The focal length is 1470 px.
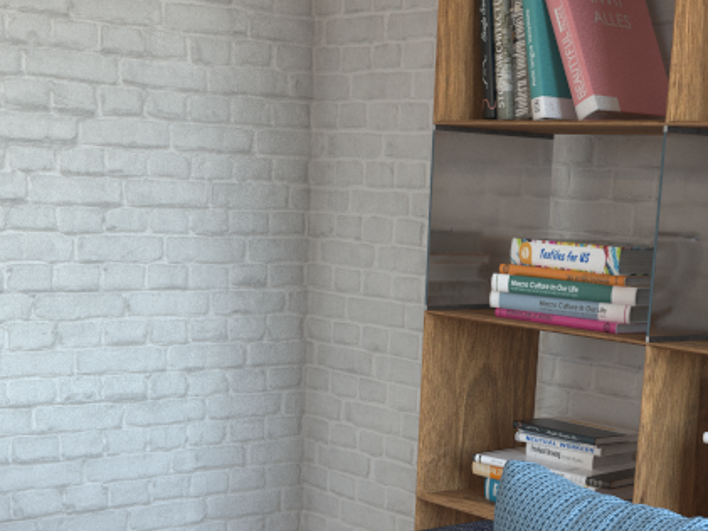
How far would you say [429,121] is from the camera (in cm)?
396

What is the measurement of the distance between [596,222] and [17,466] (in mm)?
1606

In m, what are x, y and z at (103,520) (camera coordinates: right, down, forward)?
(-0.69, 0.69, 4.00)

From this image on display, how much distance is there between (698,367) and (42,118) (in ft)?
5.97

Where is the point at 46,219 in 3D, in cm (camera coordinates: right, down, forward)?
(-78, -11, 387)

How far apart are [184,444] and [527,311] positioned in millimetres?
1357

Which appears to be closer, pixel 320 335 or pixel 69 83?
pixel 69 83

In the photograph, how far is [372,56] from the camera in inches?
163

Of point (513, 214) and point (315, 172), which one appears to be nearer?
point (513, 214)

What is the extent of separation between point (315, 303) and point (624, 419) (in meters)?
1.24

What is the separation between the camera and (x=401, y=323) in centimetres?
405

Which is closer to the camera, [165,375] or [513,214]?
[513,214]

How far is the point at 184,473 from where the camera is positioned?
4151 millimetres

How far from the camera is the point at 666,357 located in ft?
9.32

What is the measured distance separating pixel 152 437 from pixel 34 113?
90cm

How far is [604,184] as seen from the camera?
137 inches

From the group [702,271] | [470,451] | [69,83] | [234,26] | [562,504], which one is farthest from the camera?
[234,26]

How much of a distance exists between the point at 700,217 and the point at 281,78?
1703 millimetres

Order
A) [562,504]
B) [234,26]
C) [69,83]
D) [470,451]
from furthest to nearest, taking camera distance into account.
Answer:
1. [234,26]
2. [69,83]
3. [470,451]
4. [562,504]

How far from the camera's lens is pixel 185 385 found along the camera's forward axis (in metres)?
4.14

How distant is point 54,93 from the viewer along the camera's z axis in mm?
3867

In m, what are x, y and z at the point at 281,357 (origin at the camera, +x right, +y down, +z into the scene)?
(-0.21, 0.27, 4.33)

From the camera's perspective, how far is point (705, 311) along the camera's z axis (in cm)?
291
